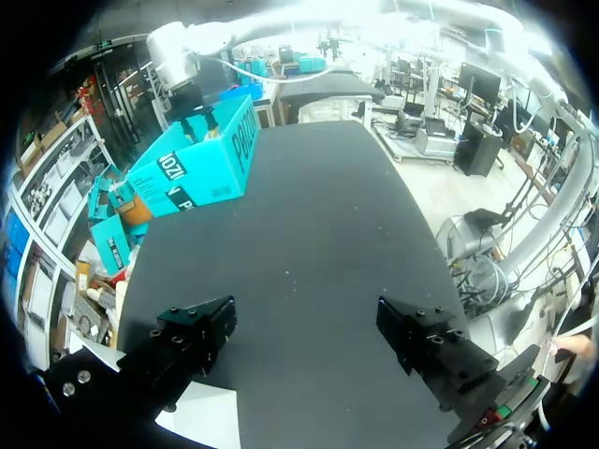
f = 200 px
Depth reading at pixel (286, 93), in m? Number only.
1.092
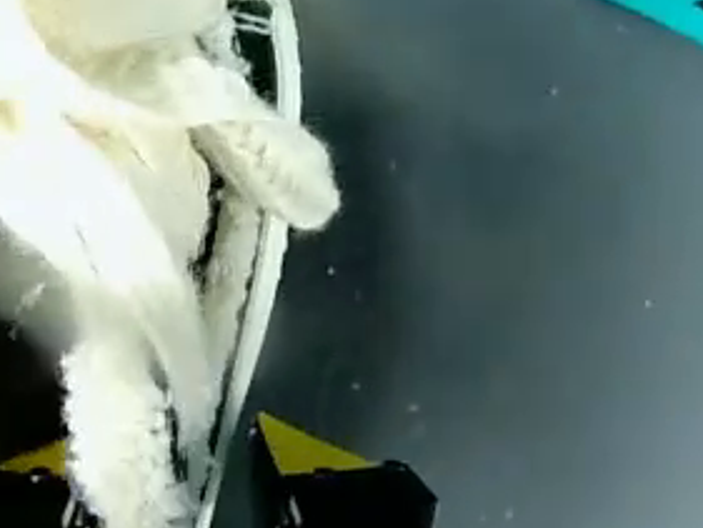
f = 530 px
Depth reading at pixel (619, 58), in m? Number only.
0.160
